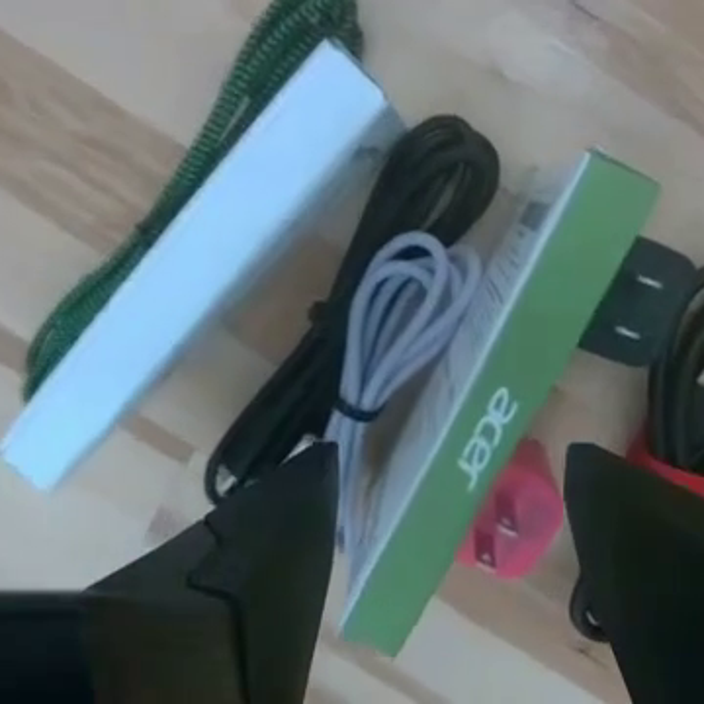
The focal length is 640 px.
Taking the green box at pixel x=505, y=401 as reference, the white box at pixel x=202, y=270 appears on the left side in the photo.
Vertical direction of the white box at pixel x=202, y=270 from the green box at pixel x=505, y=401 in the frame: up
